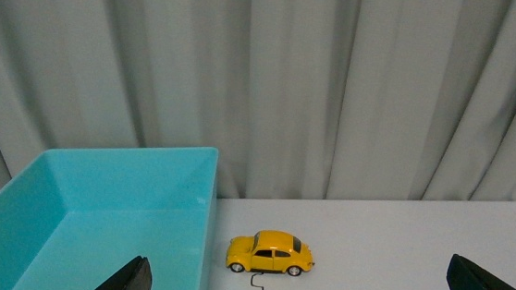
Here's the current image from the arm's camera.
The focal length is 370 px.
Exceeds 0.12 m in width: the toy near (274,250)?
nope

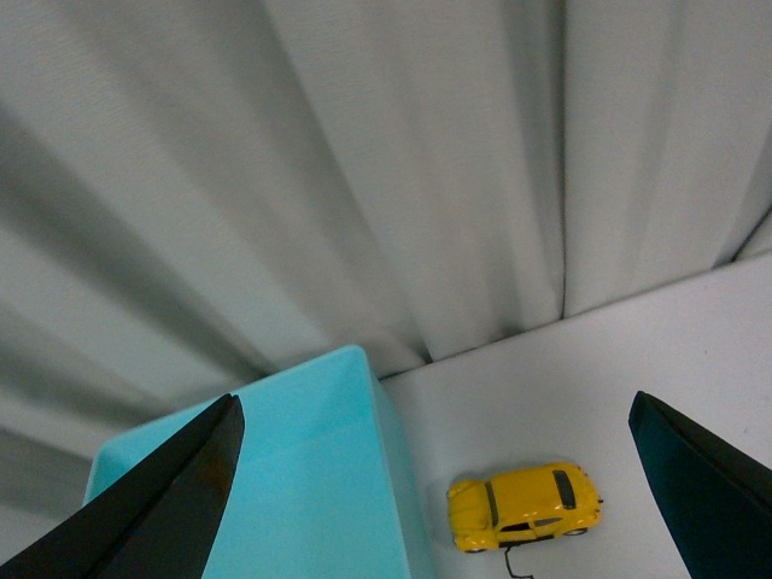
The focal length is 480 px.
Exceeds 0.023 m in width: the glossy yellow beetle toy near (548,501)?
yep

